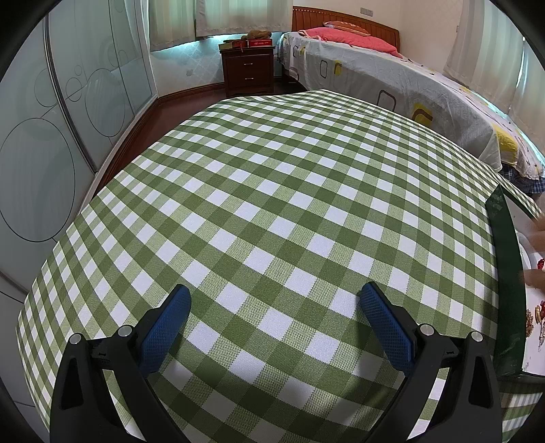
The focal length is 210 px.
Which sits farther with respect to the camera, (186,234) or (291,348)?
(186,234)

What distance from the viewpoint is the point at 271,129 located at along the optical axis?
0.732 ft

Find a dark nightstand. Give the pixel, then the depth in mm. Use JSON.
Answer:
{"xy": [249, 68], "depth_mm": 1437}

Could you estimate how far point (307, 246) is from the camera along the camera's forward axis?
0.13m

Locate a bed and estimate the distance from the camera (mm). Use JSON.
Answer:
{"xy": [392, 78], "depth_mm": 493}

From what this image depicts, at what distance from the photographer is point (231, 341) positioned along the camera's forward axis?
0.320 feet

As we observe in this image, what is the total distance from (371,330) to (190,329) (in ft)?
0.34

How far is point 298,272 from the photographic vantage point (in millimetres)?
122

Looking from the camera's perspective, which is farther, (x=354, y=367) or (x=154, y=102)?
(x=154, y=102)

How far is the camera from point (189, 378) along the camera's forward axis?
8.3cm

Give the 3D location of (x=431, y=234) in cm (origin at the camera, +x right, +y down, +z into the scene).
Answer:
(12.7, 0.5, 13.6)

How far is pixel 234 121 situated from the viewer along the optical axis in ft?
0.78

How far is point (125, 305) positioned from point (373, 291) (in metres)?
0.15

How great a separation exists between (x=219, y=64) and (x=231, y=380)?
2.37 metres

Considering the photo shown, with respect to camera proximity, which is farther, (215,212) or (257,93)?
(257,93)

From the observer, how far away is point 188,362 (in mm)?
89

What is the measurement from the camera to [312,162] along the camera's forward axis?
185 mm

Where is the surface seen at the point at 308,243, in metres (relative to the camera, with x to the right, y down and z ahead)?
(0.021, 0.010, 0.134)

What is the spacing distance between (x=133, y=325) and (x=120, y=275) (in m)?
0.04
